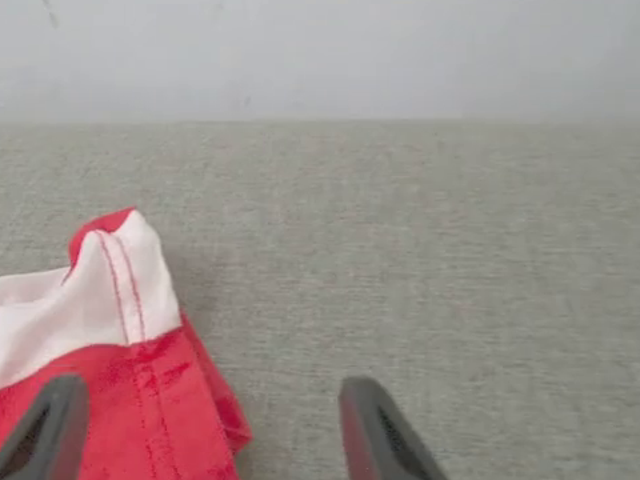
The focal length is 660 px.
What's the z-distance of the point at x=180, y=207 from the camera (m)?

0.254

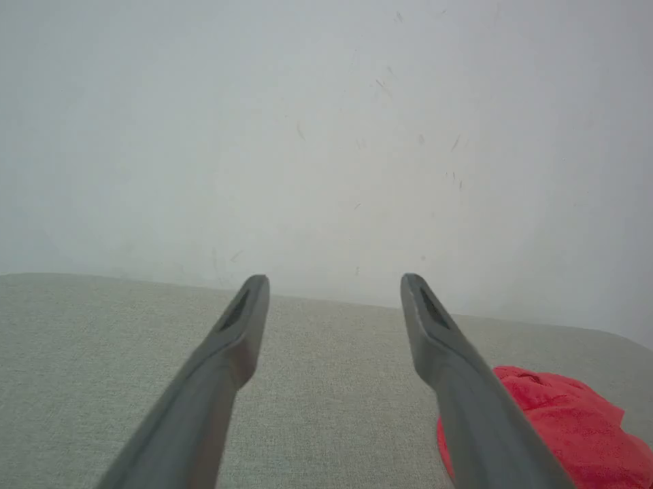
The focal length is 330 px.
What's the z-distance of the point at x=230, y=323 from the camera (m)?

0.086

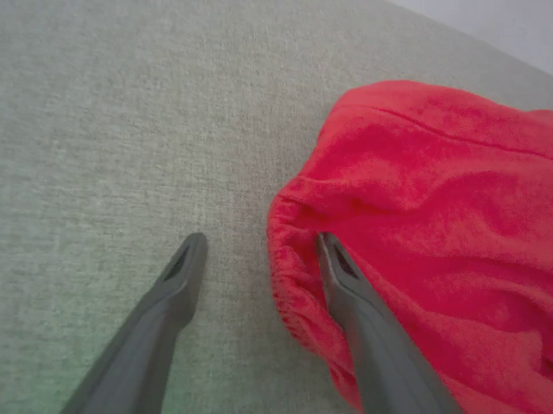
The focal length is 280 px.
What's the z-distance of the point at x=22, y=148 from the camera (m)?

0.097

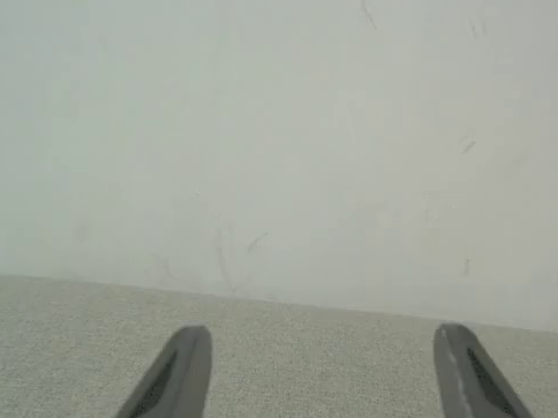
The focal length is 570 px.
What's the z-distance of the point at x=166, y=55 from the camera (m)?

0.548

